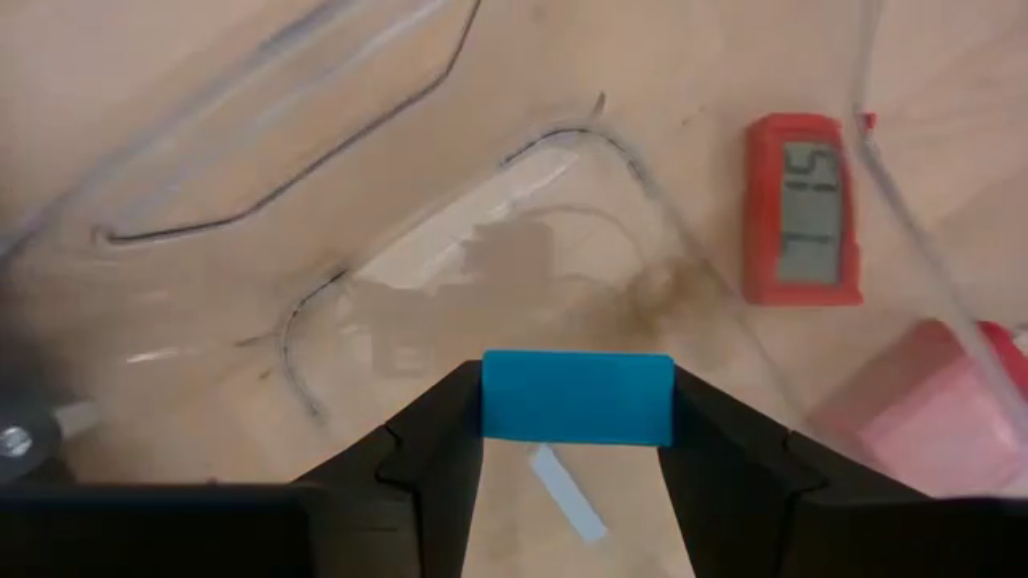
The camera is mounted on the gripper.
Which way would a fan aimed from the red digital timer at <800, 267> at the small blue block at <580, 398> push the air, left or right as seen by the camera?

Left

Sorting items by how far they are from the camera, closest first, does the red digital timer at <800, 267> come after the small blue block at <580, 398>?

Yes

Is it true or false that the red digital timer at <800, 267> lies on the side of the small blue block at <580, 398> opposite the right?

False

